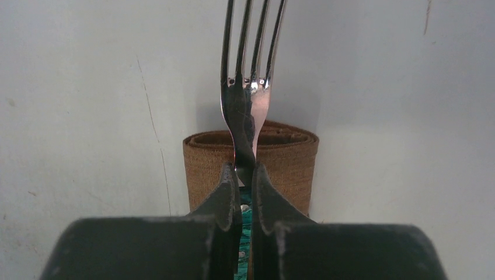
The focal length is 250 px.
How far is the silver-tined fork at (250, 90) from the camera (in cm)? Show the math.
Physical size: about 2.5 cm
Edges: (221, 86), (269, 93)
Apparent size = sqrt((269 - 221)^2 + (93 - 86)^2) = 49 px
Depth = focal length * physical size / apparent size = 250 * 2.5 / 49 = 12.8 cm
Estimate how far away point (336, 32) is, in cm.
17.6
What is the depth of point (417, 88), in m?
0.181
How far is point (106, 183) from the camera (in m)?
0.208
